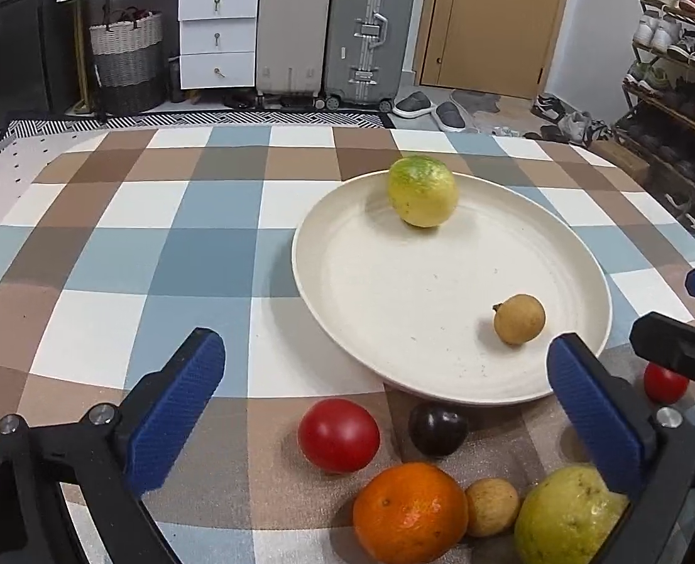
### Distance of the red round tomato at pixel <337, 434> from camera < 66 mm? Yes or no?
No.

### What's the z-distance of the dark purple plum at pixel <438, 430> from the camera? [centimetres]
14.9 cm.

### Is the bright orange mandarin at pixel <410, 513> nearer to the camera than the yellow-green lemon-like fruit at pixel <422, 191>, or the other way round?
The bright orange mandarin.

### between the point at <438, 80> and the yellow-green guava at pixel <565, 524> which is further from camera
The point at <438, 80>.

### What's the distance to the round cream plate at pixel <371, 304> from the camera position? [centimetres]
21.9 cm.

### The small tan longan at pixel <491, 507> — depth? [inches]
4.8 in.

